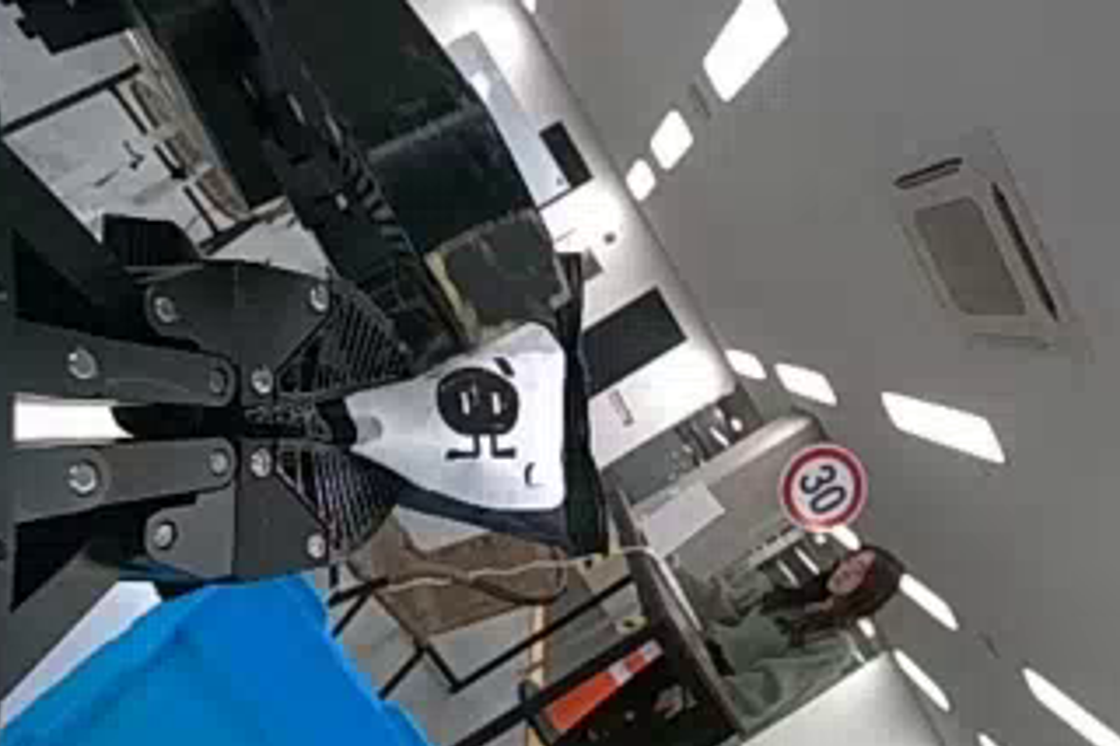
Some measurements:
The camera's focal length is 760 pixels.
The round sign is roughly 0.42 m across.
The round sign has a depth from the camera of 3.91 m.
